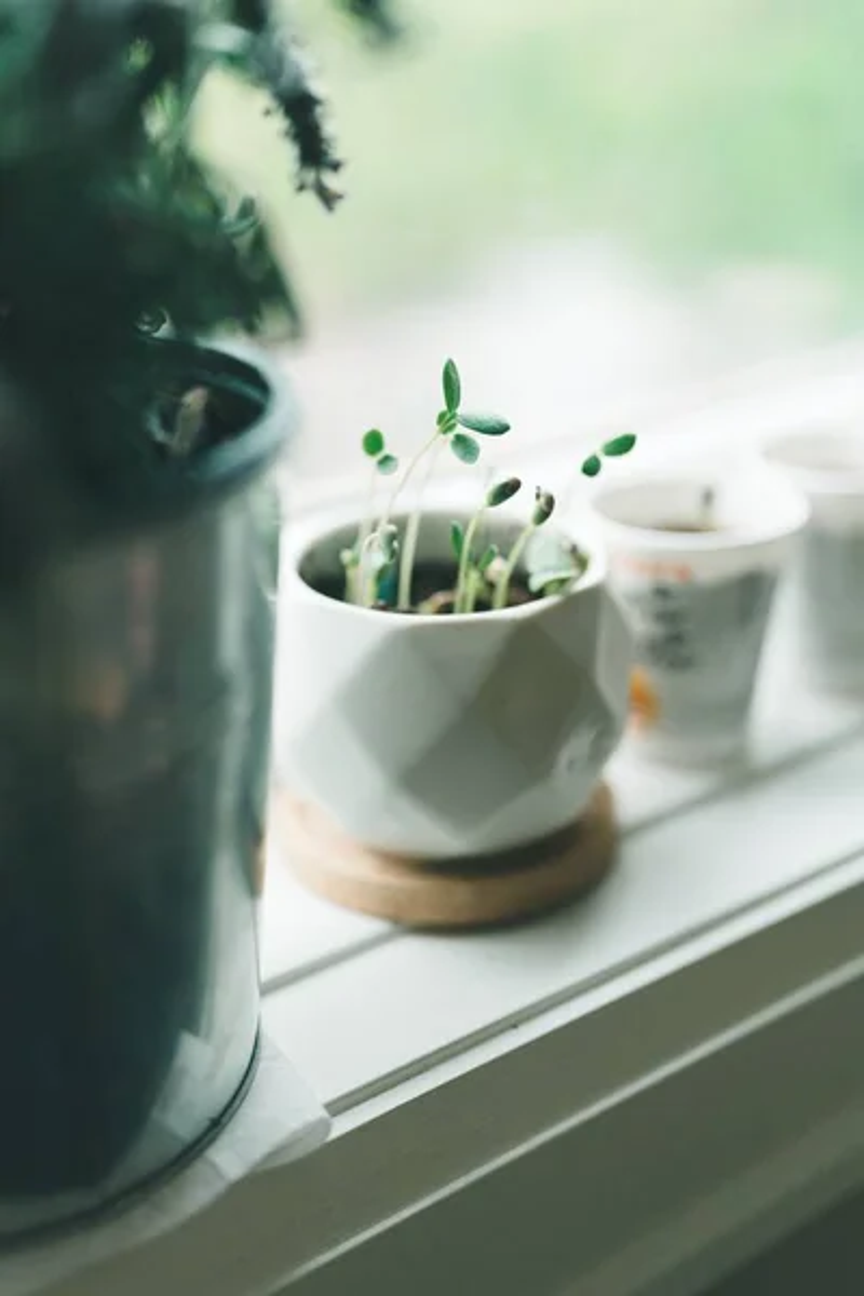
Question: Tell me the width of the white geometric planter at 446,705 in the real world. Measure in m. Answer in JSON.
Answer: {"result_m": 0.094}

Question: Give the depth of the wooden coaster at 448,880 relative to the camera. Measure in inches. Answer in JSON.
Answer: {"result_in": 27.6}

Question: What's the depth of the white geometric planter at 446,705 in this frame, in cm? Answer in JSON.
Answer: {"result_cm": 66.6}

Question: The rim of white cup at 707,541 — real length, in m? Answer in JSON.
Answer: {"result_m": 0.067}

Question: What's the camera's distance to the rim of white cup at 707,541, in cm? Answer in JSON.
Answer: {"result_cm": 74.2}

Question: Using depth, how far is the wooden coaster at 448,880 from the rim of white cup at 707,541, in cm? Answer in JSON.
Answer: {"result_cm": 13.3}

